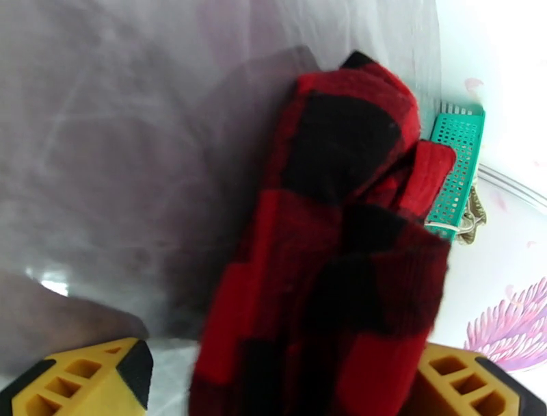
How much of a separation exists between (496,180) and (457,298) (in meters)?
0.334

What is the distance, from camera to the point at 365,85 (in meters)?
0.088

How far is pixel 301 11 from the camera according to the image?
0.303 ft

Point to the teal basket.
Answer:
[459,165]

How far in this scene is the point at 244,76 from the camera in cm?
8.7

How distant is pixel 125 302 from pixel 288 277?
5.4 cm

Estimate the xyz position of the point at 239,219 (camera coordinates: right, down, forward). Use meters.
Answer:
(-0.010, 0.002, 0.114)

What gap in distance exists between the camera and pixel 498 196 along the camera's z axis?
1.888 ft

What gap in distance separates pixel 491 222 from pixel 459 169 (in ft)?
1.057

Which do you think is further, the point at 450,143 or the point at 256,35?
the point at 450,143

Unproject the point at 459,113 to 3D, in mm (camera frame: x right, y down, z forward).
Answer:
(419, -218, 478)

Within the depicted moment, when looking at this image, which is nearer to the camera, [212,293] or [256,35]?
[256,35]

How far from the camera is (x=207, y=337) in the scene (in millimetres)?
85

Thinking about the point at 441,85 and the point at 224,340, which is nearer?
the point at 224,340

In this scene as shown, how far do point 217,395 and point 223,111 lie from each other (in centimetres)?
9.1

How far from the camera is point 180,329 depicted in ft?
0.364

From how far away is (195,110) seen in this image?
0.257ft

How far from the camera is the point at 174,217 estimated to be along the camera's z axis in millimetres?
88
